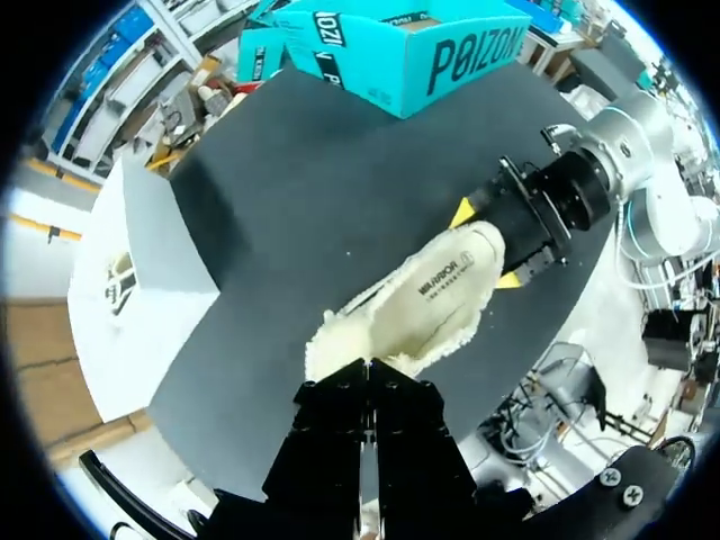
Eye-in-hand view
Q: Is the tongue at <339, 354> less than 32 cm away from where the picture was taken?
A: yes
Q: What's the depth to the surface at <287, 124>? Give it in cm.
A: 30.4 cm
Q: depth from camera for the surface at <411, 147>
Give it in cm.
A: 28.6 cm
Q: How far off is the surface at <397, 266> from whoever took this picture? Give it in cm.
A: 27.4 cm
